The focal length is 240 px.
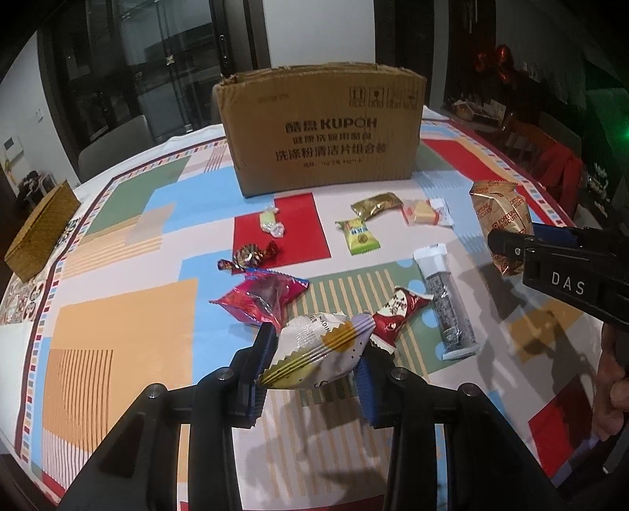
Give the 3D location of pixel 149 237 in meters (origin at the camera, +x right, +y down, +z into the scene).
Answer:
(-0.220, -0.040, 0.273)

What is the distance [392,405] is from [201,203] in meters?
0.328

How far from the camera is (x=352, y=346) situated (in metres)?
0.086

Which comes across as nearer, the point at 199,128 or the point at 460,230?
the point at 460,230

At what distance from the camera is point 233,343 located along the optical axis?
0.590 ft

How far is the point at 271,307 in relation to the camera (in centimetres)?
16.2

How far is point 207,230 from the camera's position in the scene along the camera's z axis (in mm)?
267

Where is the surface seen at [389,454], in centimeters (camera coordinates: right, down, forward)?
(5.2, 12.5, 12.0)

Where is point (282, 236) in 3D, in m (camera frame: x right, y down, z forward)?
(-0.030, -0.032, 0.249)

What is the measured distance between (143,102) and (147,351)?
1662 millimetres

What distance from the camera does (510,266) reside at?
5.43 inches

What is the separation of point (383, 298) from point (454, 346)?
0.239 feet

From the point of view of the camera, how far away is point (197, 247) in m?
0.250

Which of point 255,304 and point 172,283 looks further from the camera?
point 172,283

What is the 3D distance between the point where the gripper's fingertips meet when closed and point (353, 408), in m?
0.069

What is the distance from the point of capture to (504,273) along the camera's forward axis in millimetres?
144

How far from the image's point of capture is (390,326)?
162 mm

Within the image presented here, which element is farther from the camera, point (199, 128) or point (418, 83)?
point (199, 128)

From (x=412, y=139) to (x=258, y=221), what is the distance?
0.215 meters

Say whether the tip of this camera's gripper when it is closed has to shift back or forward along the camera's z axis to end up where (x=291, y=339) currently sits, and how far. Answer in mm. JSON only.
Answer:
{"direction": "back", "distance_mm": 40}

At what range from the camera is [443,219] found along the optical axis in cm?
24.0

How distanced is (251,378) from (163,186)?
42.7 centimetres

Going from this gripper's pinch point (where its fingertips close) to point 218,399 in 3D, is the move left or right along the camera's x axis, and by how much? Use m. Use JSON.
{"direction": "left", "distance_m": 0.027}

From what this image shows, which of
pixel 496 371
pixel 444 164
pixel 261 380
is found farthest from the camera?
pixel 444 164

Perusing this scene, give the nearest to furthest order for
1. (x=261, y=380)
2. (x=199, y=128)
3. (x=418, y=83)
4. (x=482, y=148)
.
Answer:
1. (x=261, y=380)
2. (x=418, y=83)
3. (x=482, y=148)
4. (x=199, y=128)

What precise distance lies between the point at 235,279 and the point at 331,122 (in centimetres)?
19.3

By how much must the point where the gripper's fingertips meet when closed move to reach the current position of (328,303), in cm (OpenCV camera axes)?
(1.4, -0.5, 6.7)
